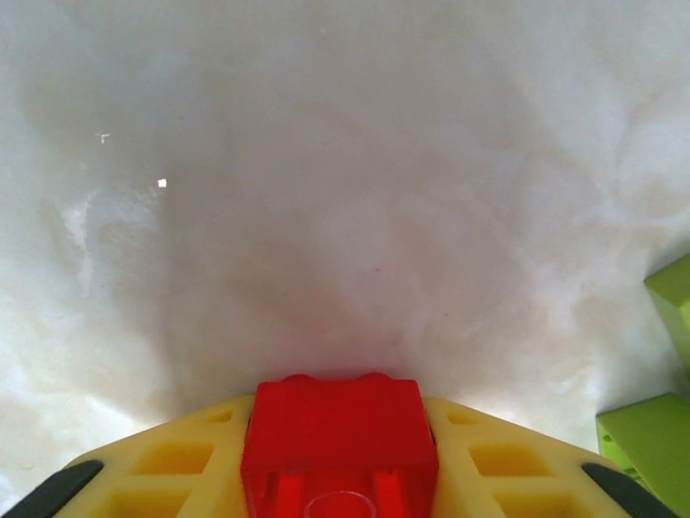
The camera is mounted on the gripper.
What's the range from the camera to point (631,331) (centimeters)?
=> 9.0 cm
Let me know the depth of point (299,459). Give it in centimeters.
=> 6.9 cm
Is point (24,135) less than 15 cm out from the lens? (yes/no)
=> Yes
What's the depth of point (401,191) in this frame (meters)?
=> 0.072 m
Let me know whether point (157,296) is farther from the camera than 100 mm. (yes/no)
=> No
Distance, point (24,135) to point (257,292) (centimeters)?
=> 4.4 cm
